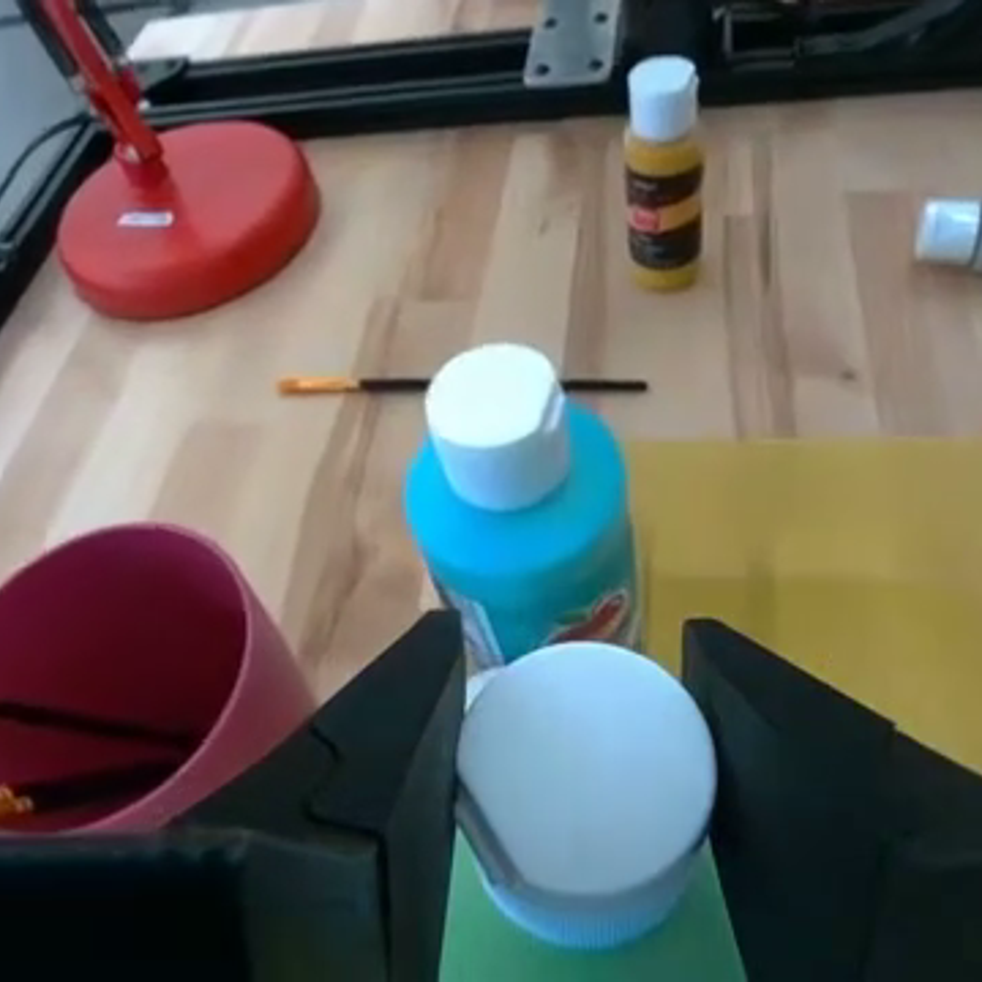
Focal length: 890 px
1. Shove the white cap near (585, 792) away from the magenta plastic cup near (115, 680): does it go right or left in this picture?
Options: left | right
right
2. Which would a tape measure from the camera show a bigger reading for, the magenta plastic cup near (115, 680) or the white cap near (585, 792)?
Options: the magenta plastic cup | the white cap
the magenta plastic cup
3. Using pixel coordinates with the origin at the top-left corner, does the white cap near (585, 792) have a smaller x value than the magenta plastic cup near (115, 680)?
Options: no | yes
no
4. A rangefinder aimed at the white cap near (585, 792) accidentally measured the magenta plastic cup near (115, 680) instead. Is the resulting reading for the white cap near (585, 792) too high or too low?
Options: too low | too high
too high
